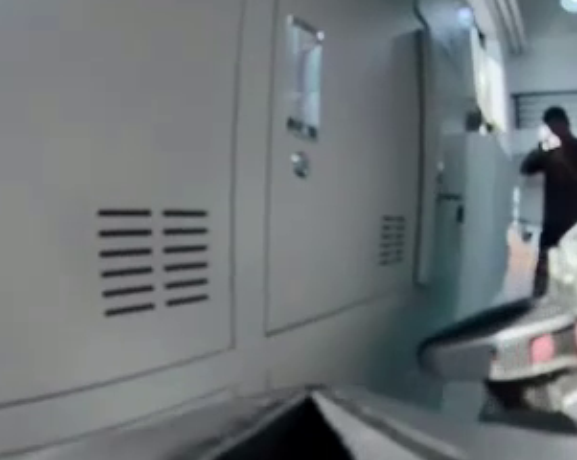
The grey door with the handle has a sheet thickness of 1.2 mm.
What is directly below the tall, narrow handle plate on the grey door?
A small round lock or knob is just below it.
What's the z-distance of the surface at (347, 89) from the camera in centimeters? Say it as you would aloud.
twenty-eight centimetres
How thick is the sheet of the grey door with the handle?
The sheet of that door is 1.2 mm thick.
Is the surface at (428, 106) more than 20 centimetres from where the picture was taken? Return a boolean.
true
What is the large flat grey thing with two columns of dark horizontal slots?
It is a grey panel or cabinet door with ventilation slots.
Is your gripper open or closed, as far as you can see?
Can't tell from this view
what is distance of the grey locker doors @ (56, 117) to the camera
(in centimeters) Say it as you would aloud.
twelve centimetres
